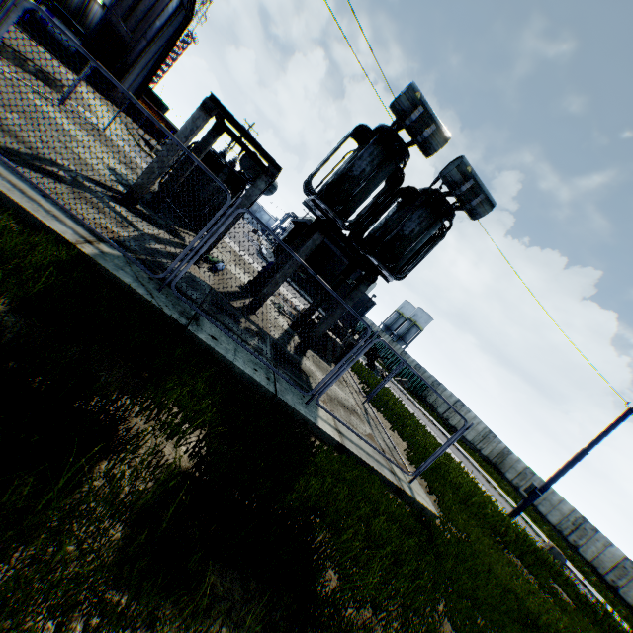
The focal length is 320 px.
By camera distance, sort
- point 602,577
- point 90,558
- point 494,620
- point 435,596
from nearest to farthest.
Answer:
point 90,558 → point 435,596 → point 494,620 → point 602,577

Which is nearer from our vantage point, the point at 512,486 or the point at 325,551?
the point at 325,551

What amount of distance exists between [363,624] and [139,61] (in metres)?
39.8

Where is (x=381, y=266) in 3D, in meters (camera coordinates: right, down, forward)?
(2.04, -1.57, 9.98)

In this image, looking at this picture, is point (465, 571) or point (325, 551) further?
point (465, 571)

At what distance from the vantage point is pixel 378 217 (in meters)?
10.3

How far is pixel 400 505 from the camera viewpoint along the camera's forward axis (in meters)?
6.15

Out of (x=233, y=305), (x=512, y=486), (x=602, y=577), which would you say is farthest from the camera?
(x=512, y=486)

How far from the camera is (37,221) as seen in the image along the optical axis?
4.56 m

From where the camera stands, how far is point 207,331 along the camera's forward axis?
5.91m

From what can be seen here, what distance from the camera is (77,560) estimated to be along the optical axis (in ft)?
6.19

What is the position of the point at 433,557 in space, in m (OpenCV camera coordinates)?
(2.03, 4.18, 5.49)

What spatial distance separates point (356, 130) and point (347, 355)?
6987 millimetres

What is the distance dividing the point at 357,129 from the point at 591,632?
15.2 metres

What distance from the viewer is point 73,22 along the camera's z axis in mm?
27359

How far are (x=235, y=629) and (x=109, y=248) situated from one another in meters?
5.60

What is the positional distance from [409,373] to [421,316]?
26927 millimetres

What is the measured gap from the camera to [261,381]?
6.02 metres

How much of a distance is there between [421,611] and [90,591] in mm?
4537

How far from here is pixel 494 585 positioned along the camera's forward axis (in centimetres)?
647

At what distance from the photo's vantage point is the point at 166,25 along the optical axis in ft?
90.1

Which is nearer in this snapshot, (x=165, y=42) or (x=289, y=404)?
(x=289, y=404)

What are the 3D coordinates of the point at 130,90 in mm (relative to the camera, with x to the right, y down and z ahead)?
(-17884, -21678, 30359)
